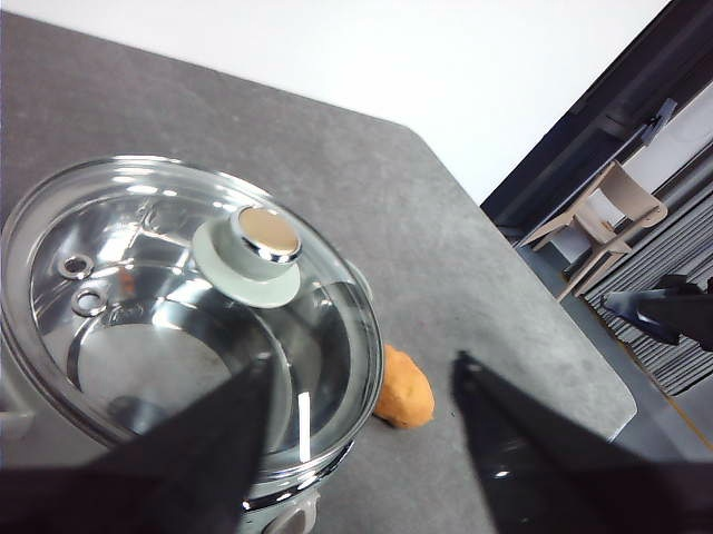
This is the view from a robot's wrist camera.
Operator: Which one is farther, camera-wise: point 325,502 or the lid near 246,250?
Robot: point 325,502
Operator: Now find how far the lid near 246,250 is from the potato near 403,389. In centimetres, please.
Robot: 27.4
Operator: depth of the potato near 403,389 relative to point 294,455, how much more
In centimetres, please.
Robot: 22.0
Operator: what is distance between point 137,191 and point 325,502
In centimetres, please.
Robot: 28.5
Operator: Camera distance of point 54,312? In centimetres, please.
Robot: 31.6
